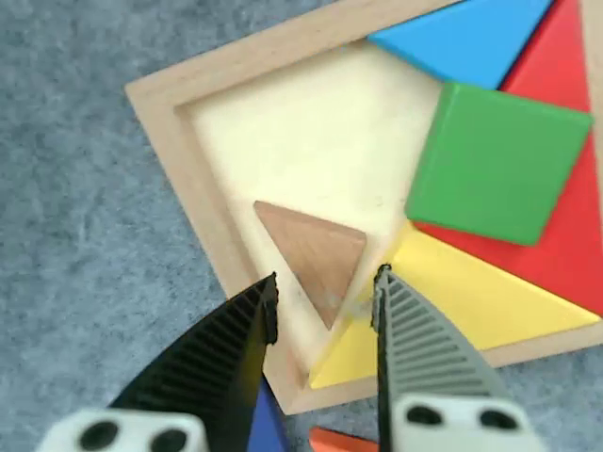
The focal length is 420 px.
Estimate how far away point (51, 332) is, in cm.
15.5
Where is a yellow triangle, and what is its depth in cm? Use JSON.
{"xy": [471, 301], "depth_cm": 13.2}
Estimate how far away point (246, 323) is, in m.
0.11
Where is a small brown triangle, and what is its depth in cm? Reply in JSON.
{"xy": [316, 255], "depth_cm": 13.0}
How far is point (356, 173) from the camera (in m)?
0.12
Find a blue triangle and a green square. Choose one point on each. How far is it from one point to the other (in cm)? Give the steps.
Blue triangle: at (471, 39), depth ≈ 10.4 cm
Green square: at (499, 160), depth ≈ 10.8 cm
Gap in the image plane ≈ 3.0 cm
Depth gap = 10.8 - 10.4 = 0.4 cm
Straight-line distance = √(gap in the image plane² + depth gap²) = √(3.0² + 0.4²) = 3.0 cm
